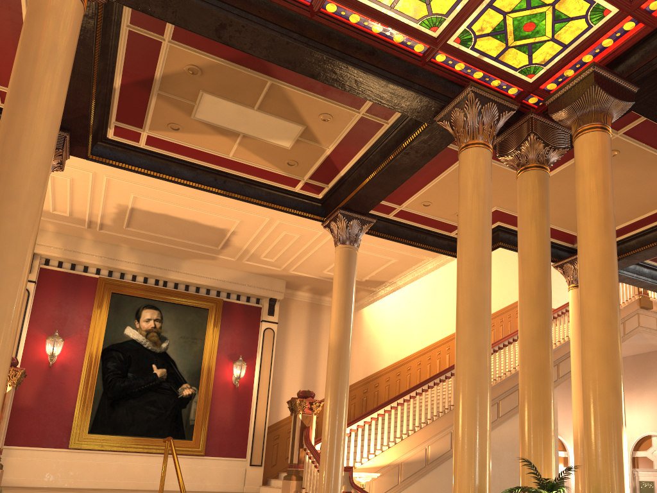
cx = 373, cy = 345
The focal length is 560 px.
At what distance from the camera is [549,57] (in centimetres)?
572

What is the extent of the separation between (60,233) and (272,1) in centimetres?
776

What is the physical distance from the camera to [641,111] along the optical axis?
604 cm

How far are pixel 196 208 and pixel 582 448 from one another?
770cm

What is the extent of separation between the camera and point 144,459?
11.2 metres

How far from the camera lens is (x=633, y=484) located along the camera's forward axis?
1568 cm

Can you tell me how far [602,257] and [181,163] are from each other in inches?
230

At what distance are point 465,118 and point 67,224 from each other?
8111 millimetres

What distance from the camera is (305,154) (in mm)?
7647

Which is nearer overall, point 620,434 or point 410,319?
point 620,434

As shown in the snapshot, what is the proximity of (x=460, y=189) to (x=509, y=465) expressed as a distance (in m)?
6.85

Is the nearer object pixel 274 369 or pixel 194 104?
pixel 194 104

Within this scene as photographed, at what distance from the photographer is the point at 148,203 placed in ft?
31.2

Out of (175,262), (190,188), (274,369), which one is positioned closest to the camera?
(190,188)

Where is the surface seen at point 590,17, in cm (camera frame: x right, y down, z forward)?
(199, -307, 521)

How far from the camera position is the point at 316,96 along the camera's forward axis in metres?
6.45

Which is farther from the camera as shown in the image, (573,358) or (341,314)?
(573,358)

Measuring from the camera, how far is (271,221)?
9.96 m

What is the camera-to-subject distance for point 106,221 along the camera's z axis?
33.7 feet

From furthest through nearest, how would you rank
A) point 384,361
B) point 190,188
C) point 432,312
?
point 432,312 > point 384,361 > point 190,188

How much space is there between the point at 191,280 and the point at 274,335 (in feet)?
7.26

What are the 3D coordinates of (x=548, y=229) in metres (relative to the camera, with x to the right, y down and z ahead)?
(1.91, -1.27, 6.09)

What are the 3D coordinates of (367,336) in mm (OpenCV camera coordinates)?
(-119, -256, 14450)
